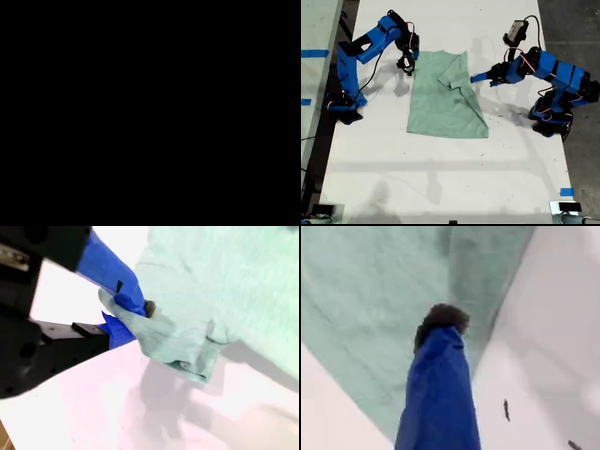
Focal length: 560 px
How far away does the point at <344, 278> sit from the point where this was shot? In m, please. approx. 0.316 m
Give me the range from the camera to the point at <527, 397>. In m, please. approx. 0.286 m
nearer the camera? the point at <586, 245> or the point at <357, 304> the point at <586, 245>
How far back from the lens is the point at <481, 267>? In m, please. approx. 0.279 m
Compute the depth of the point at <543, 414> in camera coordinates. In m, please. approx. 0.284 m
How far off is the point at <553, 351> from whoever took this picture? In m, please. approx. 0.275 m
